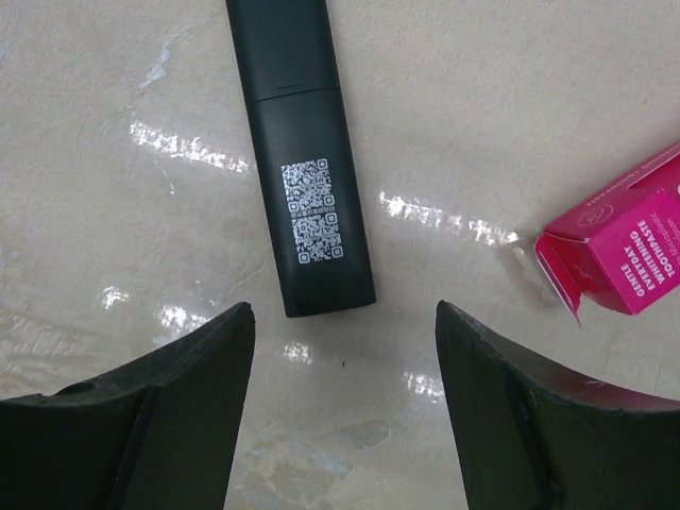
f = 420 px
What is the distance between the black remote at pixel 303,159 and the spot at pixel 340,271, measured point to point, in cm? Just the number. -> 4.7
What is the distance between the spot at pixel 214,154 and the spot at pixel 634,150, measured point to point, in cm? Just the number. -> 18.4
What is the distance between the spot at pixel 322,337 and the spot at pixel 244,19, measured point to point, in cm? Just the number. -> 13.6
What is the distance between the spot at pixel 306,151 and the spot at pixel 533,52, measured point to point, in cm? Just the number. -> 10.6
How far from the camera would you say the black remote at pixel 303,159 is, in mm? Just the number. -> 167
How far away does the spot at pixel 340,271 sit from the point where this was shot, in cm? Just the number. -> 17.3
